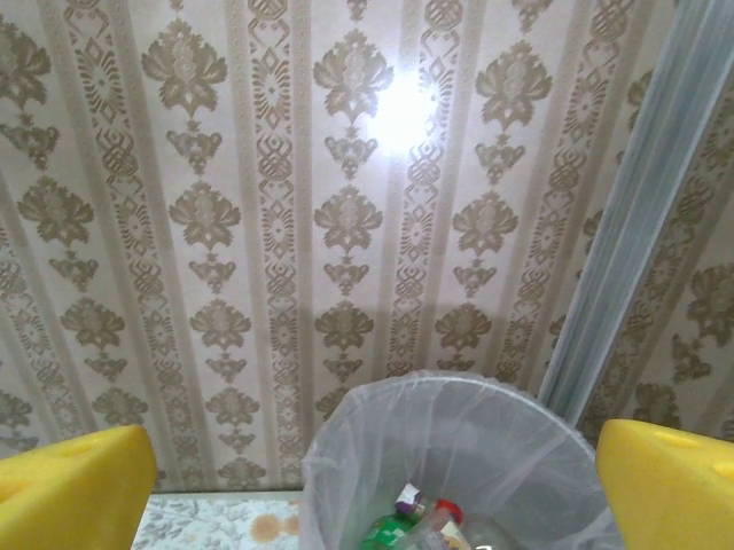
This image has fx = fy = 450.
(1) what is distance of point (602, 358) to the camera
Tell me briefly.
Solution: The distance from the camera to point (602, 358) is 516 millimetres.
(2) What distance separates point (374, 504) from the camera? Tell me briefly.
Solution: The depth of point (374, 504) is 518 millimetres.
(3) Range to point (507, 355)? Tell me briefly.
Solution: The camera sees point (507, 355) at a depth of 563 millimetres.
